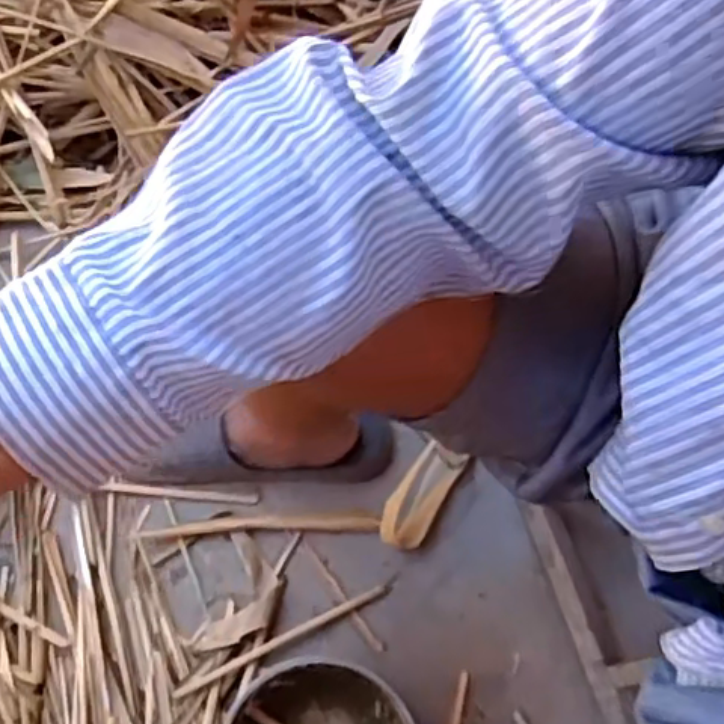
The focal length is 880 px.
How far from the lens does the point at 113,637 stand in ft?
2.566

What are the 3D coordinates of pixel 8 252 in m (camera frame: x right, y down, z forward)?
(-0.374, -0.115, 0.888)

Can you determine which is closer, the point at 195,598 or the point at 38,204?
the point at 195,598

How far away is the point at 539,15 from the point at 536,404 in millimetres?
252

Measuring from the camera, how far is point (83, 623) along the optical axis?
0.773m

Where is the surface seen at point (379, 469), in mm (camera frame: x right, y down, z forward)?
(15, 100, 845)

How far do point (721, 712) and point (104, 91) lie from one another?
70.9 centimetres

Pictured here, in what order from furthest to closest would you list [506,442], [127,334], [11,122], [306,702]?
1. [11,122]
2. [306,702]
3. [506,442]
4. [127,334]

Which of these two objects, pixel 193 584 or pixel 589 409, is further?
pixel 193 584

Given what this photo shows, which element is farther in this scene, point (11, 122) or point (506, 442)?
point (11, 122)

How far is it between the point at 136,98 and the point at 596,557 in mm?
612

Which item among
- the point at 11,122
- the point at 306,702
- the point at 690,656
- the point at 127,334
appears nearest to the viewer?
the point at 127,334

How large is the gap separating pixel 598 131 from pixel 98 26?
0.666 metres

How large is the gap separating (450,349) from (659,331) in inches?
5.25

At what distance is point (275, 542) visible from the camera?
0.828 m

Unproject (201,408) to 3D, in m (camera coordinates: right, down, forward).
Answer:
(-0.066, 0.019, 0.358)

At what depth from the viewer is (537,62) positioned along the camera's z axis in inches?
11.36

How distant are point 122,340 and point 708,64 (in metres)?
0.217

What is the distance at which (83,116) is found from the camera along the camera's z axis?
0.876m

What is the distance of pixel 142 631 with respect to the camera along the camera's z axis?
0.779m

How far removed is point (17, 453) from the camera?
0.330 m

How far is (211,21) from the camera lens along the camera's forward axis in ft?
2.790

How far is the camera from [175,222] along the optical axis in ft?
1.091
